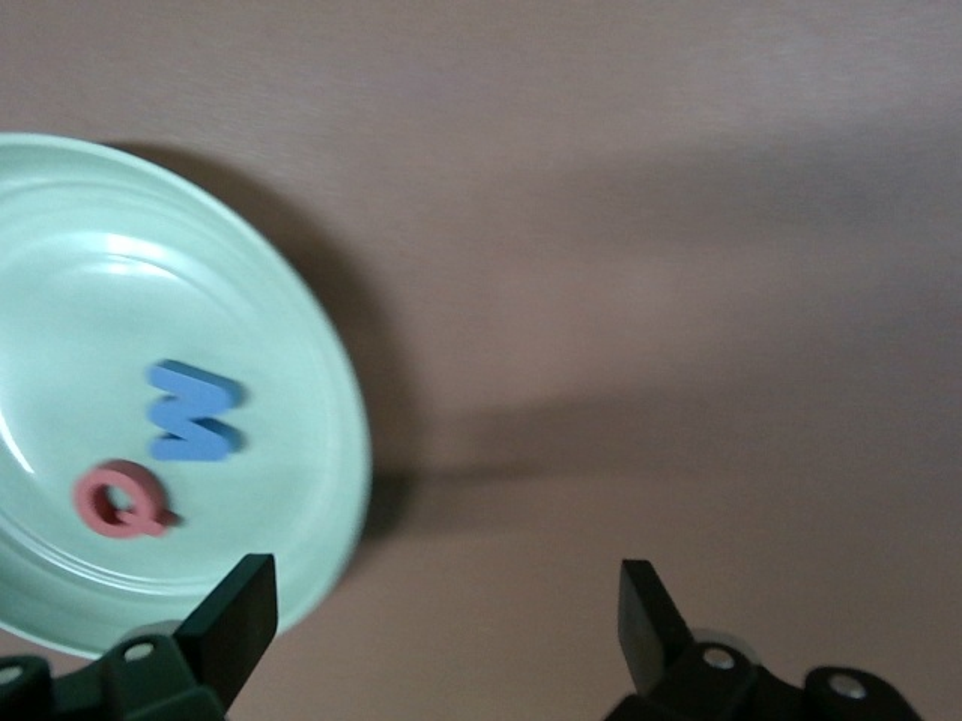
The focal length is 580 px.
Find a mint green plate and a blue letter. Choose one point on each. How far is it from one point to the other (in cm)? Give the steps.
Mint green plate: at (90, 271), depth ≈ 20.7 cm
Blue letter: at (193, 410), depth ≈ 21.2 cm
Difference in the image plane ≈ 6.1 cm
Depth difference = 21.2 − 20.7 = 0.5 cm
Total distance = √(difference in the image plane² + depth difference²) = √(6.1² + 0.5²) = 6.1 cm
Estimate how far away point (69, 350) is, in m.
0.217
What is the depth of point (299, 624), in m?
0.257
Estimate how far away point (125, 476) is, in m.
0.226
